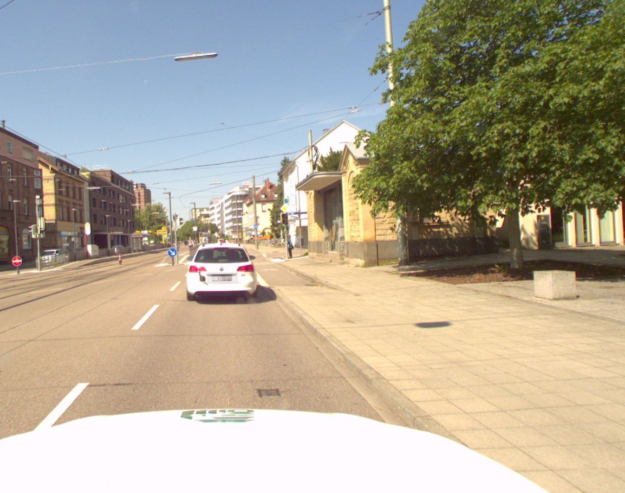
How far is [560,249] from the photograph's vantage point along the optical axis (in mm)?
20987

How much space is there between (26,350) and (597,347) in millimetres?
7266

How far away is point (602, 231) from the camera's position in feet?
77.5

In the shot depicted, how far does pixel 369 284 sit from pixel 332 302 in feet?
11.7

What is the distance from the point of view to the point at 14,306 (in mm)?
10585

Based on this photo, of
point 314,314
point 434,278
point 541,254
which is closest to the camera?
point 314,314

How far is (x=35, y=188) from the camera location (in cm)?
4956

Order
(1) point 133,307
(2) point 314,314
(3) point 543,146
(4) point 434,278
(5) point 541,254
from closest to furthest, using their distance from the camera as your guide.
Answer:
(2) point 314,314
(1) point 133,307
(3) point 543,146
(4) point 434,278
(5) point 541,254

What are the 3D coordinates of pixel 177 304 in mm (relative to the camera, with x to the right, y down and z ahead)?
(-3309, 1380, 10463)

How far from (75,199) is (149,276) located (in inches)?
2170

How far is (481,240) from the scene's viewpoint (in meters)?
21.1

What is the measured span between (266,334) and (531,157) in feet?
28.1

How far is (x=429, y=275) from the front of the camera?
14921mm

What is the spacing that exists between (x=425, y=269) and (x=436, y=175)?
14.1 ft

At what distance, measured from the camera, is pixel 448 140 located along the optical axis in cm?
1207

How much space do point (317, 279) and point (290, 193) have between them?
38.0 meters

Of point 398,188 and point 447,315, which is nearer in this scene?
point 447,315

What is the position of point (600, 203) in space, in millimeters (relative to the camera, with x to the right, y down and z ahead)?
(7288, -1145, 13912)

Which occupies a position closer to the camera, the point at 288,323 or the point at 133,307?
the point at 288,323

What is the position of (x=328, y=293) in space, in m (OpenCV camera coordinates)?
(0.27, 1.19, 11.91)

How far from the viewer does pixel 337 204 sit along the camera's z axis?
23701 mm

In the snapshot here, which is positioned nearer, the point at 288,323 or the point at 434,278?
the point at 288,323

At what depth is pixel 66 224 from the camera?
6016 centimetres
